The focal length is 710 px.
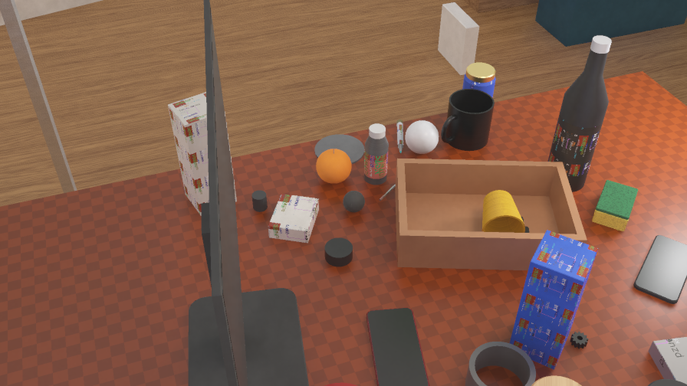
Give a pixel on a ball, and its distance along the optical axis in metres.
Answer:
(353,201), 1.264 metres

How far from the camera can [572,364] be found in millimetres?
1043

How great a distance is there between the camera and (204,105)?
3.906 feet

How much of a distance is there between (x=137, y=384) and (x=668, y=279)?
0.851 metres

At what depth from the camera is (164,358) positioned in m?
1.051

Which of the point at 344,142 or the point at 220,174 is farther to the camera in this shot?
the point at 344,142

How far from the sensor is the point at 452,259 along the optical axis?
1.172 meters

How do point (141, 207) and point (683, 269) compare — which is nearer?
point (683, 269)

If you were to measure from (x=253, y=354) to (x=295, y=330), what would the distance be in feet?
0.244

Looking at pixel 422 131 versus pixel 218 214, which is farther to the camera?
pixel 422 131

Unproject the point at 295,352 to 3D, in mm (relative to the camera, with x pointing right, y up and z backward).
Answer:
(-71, -237, -1047)

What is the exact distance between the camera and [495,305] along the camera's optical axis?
3.700ft

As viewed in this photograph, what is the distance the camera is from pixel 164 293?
1.145m

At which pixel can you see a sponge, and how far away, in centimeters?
(615, 205), 125.3 centimeters

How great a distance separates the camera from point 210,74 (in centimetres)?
82.3

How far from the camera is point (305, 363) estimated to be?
1.035 meters

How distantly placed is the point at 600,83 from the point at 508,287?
38.2cm

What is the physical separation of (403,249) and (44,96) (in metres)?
1.520

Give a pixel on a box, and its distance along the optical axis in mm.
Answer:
(551, 296), 952 mm

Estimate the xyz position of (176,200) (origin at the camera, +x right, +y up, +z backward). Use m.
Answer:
(-0.311, -0.014, -1.316)
